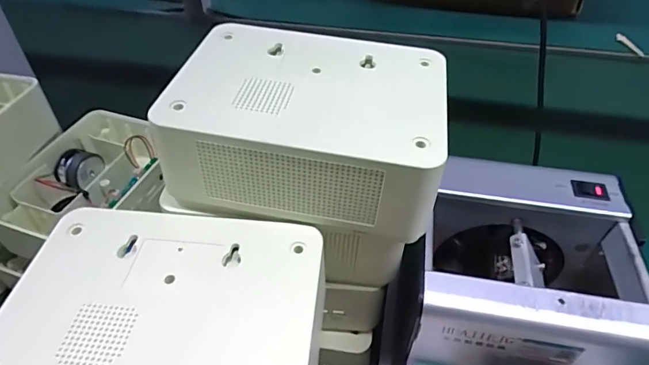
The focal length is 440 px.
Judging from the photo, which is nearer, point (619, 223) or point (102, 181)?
point (619, 223)

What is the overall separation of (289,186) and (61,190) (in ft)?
0.90

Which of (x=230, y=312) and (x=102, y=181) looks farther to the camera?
(x=102, y=181)

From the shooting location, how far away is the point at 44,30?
0.49 meters

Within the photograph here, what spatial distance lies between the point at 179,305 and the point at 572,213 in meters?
0.24

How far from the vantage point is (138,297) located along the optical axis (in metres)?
0.20

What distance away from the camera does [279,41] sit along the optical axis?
253 mm

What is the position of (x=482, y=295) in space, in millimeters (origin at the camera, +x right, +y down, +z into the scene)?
(82, 58, 226)

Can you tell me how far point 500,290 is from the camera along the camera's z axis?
0.23 metres

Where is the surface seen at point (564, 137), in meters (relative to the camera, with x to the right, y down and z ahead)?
(0.368, -0.069, 0.668)

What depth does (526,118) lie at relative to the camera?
0.69m

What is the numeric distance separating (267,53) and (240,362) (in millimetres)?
161

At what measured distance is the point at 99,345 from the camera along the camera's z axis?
180 millimetres

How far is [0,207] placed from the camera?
34.4 cm

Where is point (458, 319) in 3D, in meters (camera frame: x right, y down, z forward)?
(0.069, 0.071, 0.225)

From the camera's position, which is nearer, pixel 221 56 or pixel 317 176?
pixel 317 176

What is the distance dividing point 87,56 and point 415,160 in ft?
1.61

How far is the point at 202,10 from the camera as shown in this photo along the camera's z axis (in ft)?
2.57

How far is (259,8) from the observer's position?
2.832ft

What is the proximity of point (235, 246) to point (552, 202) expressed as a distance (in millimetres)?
201

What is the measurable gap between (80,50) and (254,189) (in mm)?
430

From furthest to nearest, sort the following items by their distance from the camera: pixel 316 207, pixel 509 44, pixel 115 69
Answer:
pixel 509 44
pixel 115 69
pixel 316 207

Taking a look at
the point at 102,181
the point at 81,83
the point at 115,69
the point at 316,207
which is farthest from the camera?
the point at 115,69
